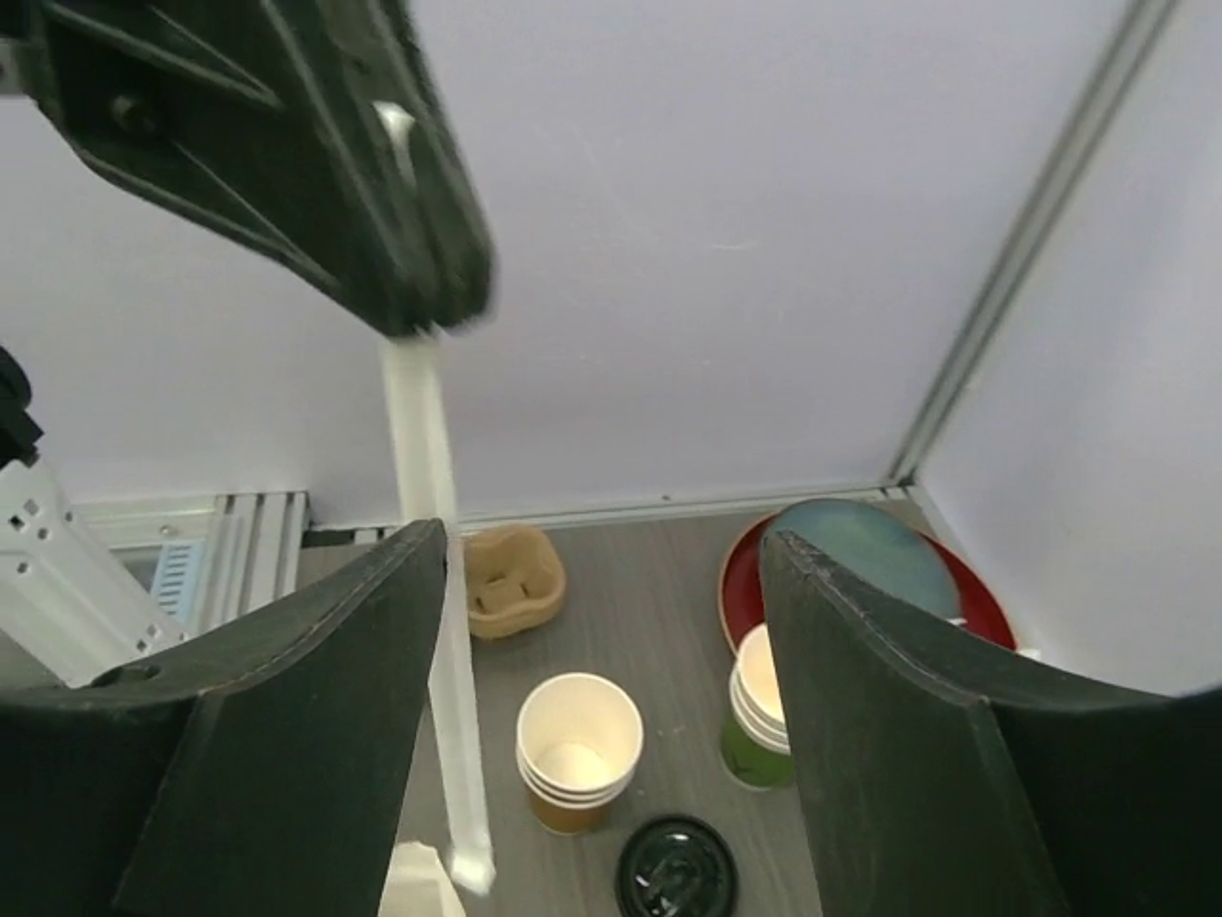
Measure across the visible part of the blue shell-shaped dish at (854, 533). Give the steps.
Real size ≈ 18.5 cm
Edge pixels: (795, 505), (956, 588)
Apparent size = sqrt((956 - 795)^2 + (588 - 505)^2) = 181 px
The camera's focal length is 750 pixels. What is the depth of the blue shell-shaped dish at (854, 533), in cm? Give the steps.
Distance from the camera = focal length * real size / apparent size = 750 * 18.5 / 181 = 76.7 cm
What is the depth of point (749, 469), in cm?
92.0
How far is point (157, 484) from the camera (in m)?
0.757
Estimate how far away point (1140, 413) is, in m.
0.652
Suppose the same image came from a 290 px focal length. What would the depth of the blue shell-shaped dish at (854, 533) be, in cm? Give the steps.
Distance from the camera = focal length * real size / apparent size = 290 * 18.5 / 181 = 29.6 cm
